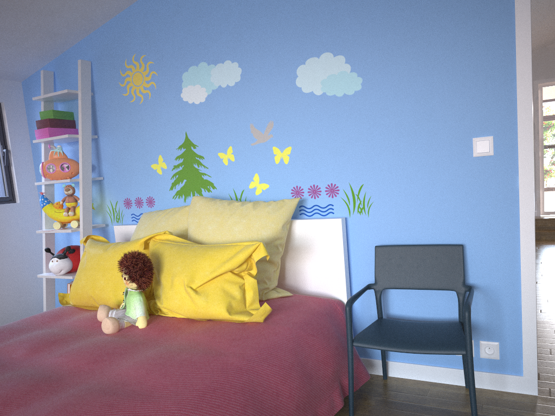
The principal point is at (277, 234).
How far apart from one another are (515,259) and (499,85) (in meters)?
0.73

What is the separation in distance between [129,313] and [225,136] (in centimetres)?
113

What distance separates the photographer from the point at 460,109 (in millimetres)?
2060

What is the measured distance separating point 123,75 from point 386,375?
2296 mm

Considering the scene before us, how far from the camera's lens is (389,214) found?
2.28m

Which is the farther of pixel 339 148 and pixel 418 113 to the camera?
pixel 339 148

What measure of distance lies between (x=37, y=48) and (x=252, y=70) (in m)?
1.49

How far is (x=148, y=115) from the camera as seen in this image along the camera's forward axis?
2.89 meters

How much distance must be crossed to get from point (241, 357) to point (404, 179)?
113cm

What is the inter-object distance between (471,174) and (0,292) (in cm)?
302

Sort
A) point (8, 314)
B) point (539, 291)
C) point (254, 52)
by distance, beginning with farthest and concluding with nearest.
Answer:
point (539, 291) > point (8, 314) > point (254, 52)

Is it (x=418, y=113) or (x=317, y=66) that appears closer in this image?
(x=418, y=113)

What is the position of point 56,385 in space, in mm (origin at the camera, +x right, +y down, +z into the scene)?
(-681, 466, 1476)

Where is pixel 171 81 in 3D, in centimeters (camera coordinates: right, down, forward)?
(-61, -88, 277)

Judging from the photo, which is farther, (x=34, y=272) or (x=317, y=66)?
(x=34, y=272)

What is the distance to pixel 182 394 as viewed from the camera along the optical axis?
141 cm

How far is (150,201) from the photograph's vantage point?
299 cm

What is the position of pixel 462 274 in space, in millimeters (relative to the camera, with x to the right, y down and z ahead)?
(806, 176, 2089)

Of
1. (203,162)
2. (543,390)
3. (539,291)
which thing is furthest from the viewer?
(539,291)

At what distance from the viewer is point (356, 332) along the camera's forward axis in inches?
96.6

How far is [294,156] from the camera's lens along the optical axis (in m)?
2.47

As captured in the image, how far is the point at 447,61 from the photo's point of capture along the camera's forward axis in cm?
206

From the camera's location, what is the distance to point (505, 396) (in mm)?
2098
